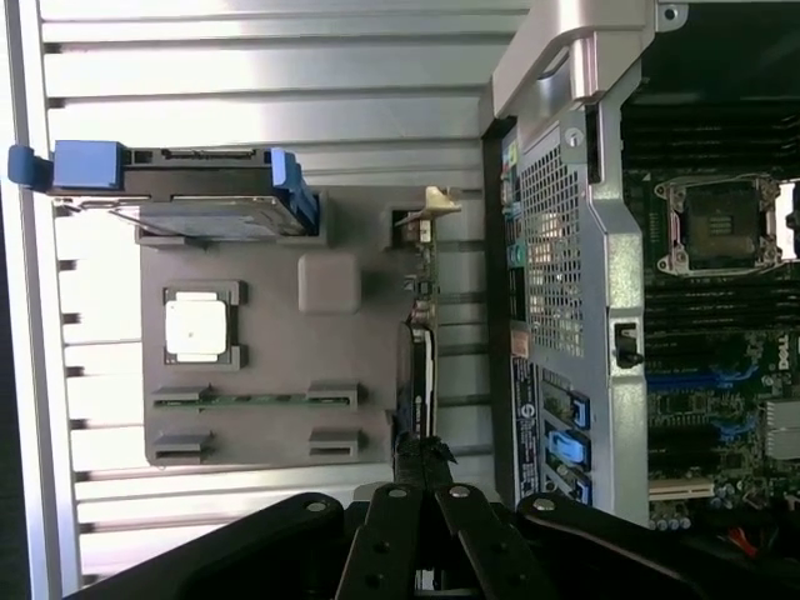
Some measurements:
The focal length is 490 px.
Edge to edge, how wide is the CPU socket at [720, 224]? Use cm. 8.2 cm
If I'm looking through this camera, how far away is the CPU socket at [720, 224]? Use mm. 366 mm
